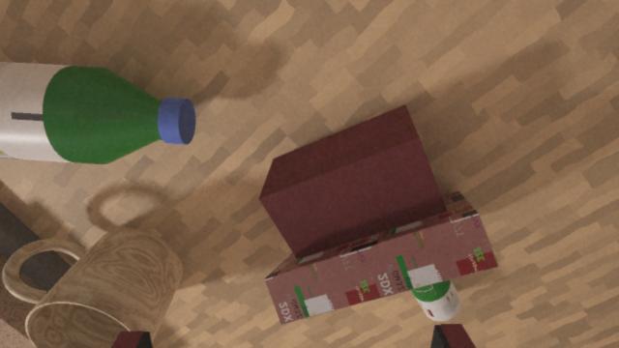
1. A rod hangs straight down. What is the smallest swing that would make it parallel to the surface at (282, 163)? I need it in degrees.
approx. 0°
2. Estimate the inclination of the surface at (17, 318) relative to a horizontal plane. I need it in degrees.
approx. 90°
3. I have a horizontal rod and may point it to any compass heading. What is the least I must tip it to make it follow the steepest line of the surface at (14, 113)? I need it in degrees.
approx. 21°
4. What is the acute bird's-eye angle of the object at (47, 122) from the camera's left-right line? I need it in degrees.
approx. 2°
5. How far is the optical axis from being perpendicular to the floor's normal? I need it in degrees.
approx. 60°
